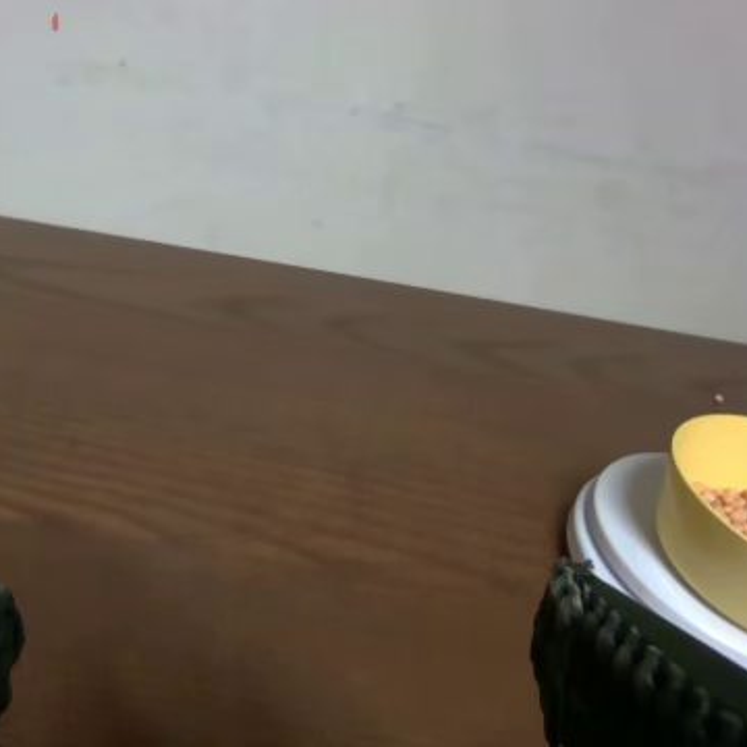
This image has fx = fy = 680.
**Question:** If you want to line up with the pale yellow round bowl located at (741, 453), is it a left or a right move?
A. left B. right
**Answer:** B. right

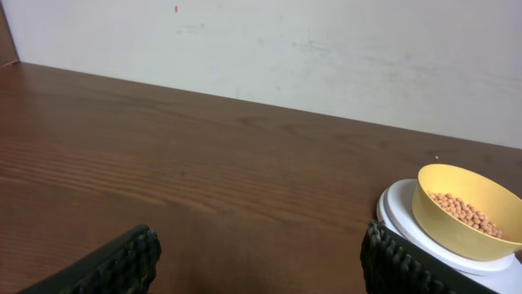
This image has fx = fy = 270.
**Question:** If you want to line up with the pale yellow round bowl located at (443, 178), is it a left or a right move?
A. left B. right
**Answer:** B. right

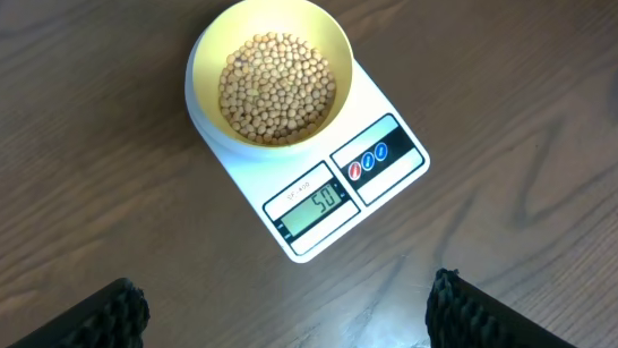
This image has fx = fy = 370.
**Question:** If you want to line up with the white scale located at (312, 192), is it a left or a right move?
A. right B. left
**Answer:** A. right

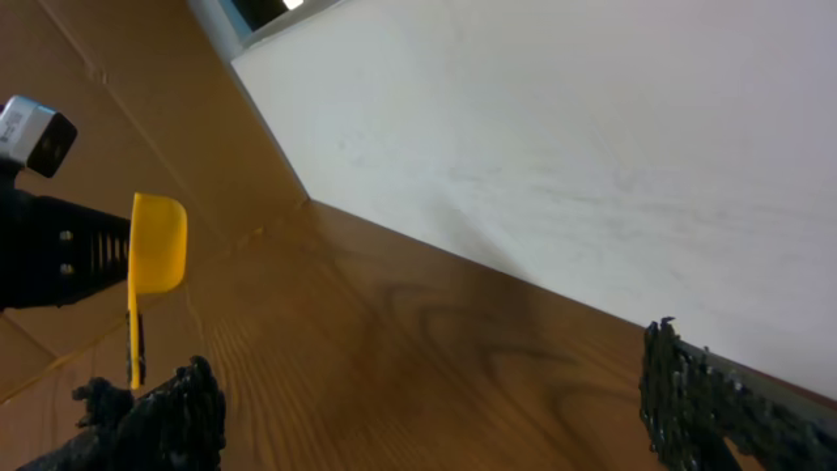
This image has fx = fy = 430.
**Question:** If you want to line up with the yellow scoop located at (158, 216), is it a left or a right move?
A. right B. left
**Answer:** B. left

